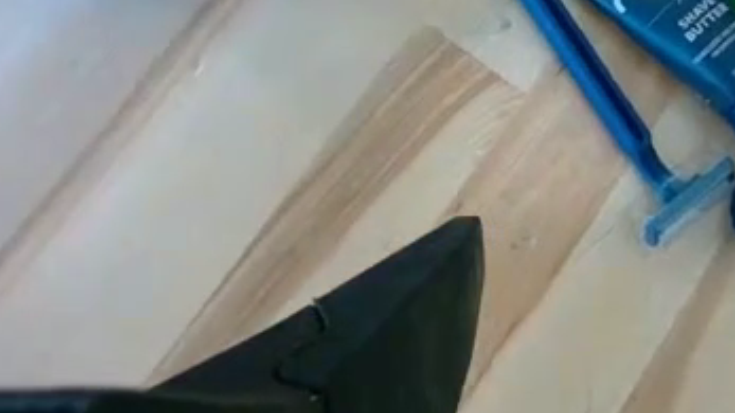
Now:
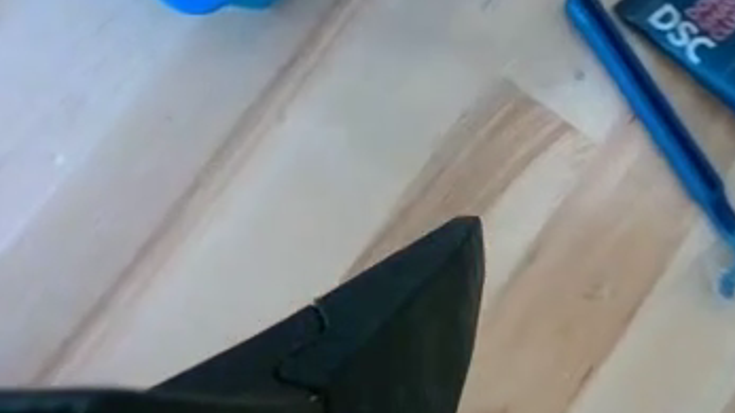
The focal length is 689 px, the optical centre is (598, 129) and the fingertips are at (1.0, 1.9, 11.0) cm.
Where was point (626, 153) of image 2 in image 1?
[553, 103]
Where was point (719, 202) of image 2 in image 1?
[646, 151]
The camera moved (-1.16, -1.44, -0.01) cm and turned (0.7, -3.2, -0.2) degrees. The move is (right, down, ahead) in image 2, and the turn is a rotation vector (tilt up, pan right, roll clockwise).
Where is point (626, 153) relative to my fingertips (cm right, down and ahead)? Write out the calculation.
Same point in image 1: (553, 103)
Lens distortion: small
With the camera's turn undone = (553, 103) rotated by (-0.7, 3.2, 0.2) degrees = (592, 111)
Shift in y = 111 - 153 = -42 px
Pixels from centre = 111 - 129 = -18 px
Depth = (focal length * move down - pixels from centre * move ahead) / shift = (689 * (-1.44) - (-18) * (-0.01)) / (-42) = (-992.16 - 0.18) / (-42) = -992.34 / (-42) = 23.6 cm
Right of the camera = (x - centre x) * depth / focal length = (626 - 598) * 23.6 / 689 = 1.0 cm
Down from the camera = (y - centre y) * depth / focal length = (153 - 129) * 23.6 / 689 = 0.8 cm
From the fingertips = (right, down, depth) - fingertips = (1.0, 0.8, 23.6) - (1.0, 1.9, 11.0) = (0.0, -1.1, 12.6) cm
If I closed now, would that point be between the fingertips? no
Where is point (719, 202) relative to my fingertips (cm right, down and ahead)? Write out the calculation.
Same point in image 1: (646, 151)
Lens distortion: small
With the camera's turn undone = (646, 151) rotated by (-0.7, 3.2, 0.2) degrees = (685, 160)
Shift in y = 160 - 202 = -42 px
Pixels from centre = 160 - 129 = 31 px
Depth = (focal length * move down - pixels from centre * move ahead) / shift = (689 * (-1.44) - 31 * (-0.01)) / (-42) = (-992.16 - (-0.31)) / (-42) = -991.85 / (-42) = 23.6 cm
Right of the camera = (x - centre x) * depth / focal length = (719 - 598) * 23.6 / 689 = 4.1 cm
Down from the camera = (y - centre y) * depth / focal length = (202 - 129) * 23.6 / 689 = 2.5 cm
From the fingertips = (right, down, depth) - fingertips = (4.1, 2.5, 23.6) - (1.0, 1.9, 11.0) = (3.1, 0.6, 12.6) cm
If I closed now, would that point be between the fingertips? no
